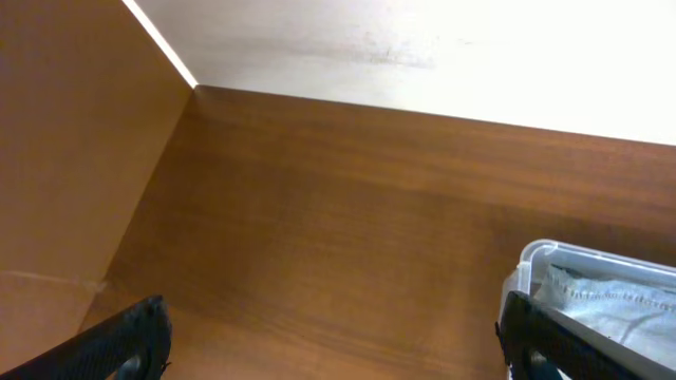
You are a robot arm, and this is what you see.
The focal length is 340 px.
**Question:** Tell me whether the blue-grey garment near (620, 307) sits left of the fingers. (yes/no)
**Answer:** no

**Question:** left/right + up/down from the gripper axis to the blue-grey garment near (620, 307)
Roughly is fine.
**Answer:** 31 cm to the right, 21 cm down

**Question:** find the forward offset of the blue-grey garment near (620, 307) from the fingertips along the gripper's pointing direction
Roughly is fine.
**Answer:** 21 cm

